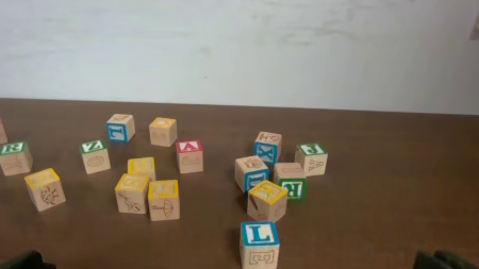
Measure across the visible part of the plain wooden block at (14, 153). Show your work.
True size ~ 3.9 cm
Endpoints: (13, 142), (17, 173)
Size in the image = sqrt((17 - 13)**2 + (173 - 142)**2) = 31 px
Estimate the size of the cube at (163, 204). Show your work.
True size ~ 4.0 cm
Endpoints: (162, 181), (164, 219)
Size in the image = sqrt((164 - 162)**2 + (219 - 181)**2) = 38 px
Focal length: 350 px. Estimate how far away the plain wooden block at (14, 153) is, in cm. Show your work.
Depth = focal length * true size / size in the image = 350 * 3.9 / 31 = 44.0 cm
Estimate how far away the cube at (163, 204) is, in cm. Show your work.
Depth = focal length * true size / size in the image = 350 * 4.0 / 38 = 36.8 cm
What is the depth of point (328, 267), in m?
0.310
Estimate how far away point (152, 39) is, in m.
0.589
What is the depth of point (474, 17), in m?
0.515
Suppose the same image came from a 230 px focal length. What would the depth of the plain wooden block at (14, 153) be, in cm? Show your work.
Depth = focal length * true size / size in the image = 230 * 3.9 / 31 = 28.9 cm
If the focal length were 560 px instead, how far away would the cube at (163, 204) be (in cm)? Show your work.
Depth = focal length * true size / size in the image = 560 * 4.0 / 38 = 58.9 cm
